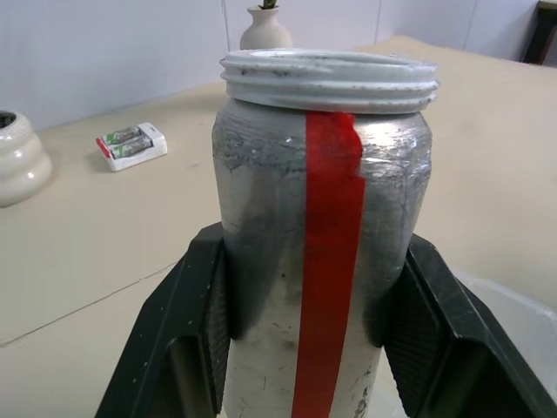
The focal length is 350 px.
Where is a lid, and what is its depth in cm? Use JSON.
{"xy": [294, 78], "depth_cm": 5.7}
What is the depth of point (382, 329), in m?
0.08
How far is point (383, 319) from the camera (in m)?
0.07
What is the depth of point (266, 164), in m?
0.06
